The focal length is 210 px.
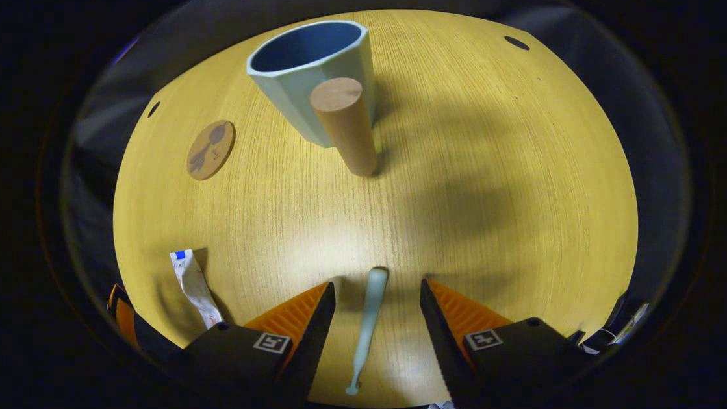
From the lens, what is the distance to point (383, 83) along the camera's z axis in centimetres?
17.8

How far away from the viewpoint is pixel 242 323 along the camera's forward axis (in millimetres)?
159

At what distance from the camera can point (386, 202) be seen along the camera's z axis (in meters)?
0.159

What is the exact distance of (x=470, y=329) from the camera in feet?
0.243

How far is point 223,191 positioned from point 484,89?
30.0 centimetres

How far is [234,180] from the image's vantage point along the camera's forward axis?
183 millimetres

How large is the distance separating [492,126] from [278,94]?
18.0 centimetres

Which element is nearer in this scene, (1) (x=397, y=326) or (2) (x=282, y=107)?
(2) (x=282, y=107)

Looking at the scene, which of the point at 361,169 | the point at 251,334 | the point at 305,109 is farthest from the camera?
the point at 361,169

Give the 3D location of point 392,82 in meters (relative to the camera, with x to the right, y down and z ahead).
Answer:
(0.027, -0.140, 0.177)

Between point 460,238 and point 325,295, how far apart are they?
108mm

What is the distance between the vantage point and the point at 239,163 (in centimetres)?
18.6

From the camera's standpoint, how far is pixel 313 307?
4.29 inches

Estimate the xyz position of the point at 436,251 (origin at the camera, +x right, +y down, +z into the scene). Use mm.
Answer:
(55, 41, 148)

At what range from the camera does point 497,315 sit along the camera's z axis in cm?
8.1

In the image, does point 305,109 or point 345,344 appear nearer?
point 305,109

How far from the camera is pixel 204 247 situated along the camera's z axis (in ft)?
0.577

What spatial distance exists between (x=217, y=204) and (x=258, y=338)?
171 mm

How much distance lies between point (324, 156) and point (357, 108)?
10.5 centimetres

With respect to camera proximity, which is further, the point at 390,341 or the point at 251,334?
the point at 390,341

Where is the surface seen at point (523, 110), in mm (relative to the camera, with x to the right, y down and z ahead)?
(172, -116, 154)

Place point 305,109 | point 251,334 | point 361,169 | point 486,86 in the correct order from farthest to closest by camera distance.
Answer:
point 486,86, point 361,169, point 305,109, point 251,334

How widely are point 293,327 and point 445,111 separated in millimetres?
215
